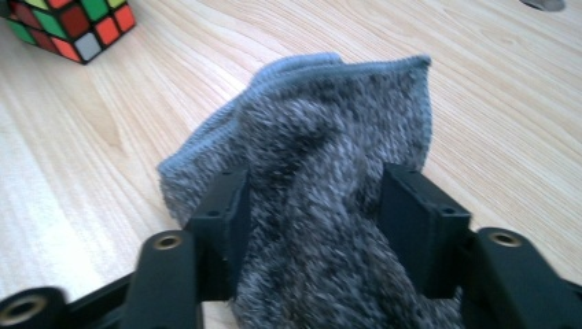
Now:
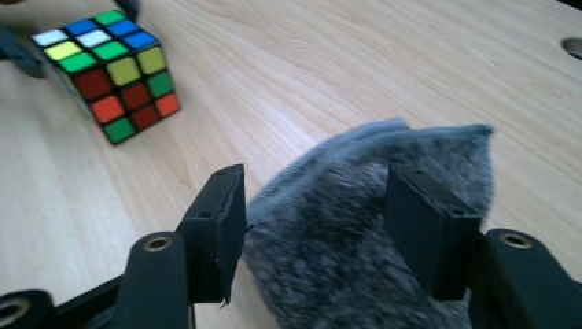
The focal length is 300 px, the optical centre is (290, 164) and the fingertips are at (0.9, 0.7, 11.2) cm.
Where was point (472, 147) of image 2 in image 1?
[411, 82]
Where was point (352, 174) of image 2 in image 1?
[272, 110]
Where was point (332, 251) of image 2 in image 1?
[264, 200]
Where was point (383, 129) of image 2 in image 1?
[312, 63]
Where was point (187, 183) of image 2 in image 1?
[117, 146]
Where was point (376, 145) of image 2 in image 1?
[303, 80]
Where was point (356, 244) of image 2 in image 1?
[286, 190]
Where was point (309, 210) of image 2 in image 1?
[234, 157]
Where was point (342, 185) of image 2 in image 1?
[263, 124]
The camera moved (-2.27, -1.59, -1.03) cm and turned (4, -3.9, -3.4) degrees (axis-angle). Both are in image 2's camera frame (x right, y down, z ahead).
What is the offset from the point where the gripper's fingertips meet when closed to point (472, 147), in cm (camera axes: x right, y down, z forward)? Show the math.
Match in image 1: (411, 82)
Lens distortion: small
With the camera's turn undone = (411, 82) rotated by (-4, 3.9, 3.4) degrees = (437, 110)
Disparity in y = 110 - 147 = -37 px
Pixels from centre = 110 - 164 = -54 px
Depth = (focal length * move down - pixels from centre * move ahead) / disparity = (300 * (-1.59) - (-54) * (-1.03)) / (-37) = (-477 - 55.62) / (-37) = -532.62 / (-37) = 14.4 cm
Right of the camera = (x - centre x) * depth / focal length = (472 - 290) * 14.4 / 300 = 8.7 cm
Down from the camera = (y - centre y) * depth / focal length = (147 - 164) * 14.4 / 300 = -0.8 cm
Offset = (right, down, depth) - fingertips = (8.7, -0.8, 14.4) - (0.9, 0.7, 11.2) = (7.8, -1.5, 3.2) cm
Between the fingers? no
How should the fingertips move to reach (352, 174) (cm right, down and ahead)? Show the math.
Match in image 1: (272, 110)
Lens distortion: small
With the camera's turn undone = (272, 110) rotated by (-4, 3.9, 3.4) degrees = (295, 131)
Disparity in x = 295 - 352 = -57 px
Pixels from centre = 295 - 290 = 5 px
Depth = (focal length * move right - pixels from centre * move ahead) / disparity = (300 * (-2.27) - 5 * (-1.03)) / (-57) = (-681 - (-5.15)) / (-57) = -675.85 / (-57) = 11.9 cm
Right of the camera = (x - centre x) * depth / focal length = (352 - 290) * 11.9 / 300 = 2.5 cm
Down from the camera = (y - centre y) * depth / focal length = (174 - 164) * 11.9 / 300 = 0.4 cm
Offset = (right, down, depth) - fingertips = (2.5, 0.4, 11.9) - (0.9, 0.7, 11.2) = (1.6, -0.3, 0.7) cm
Between the fingers? maybe
